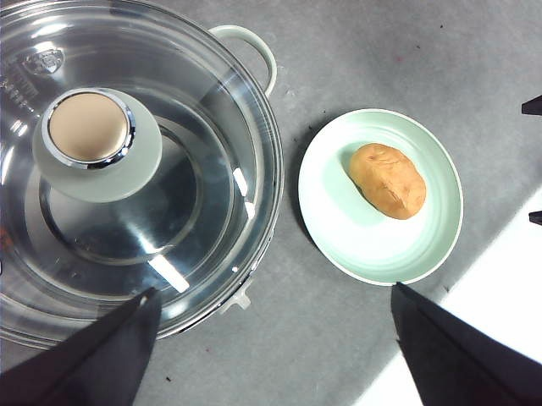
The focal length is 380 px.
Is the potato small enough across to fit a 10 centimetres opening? yes
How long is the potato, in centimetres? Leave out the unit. 9.5
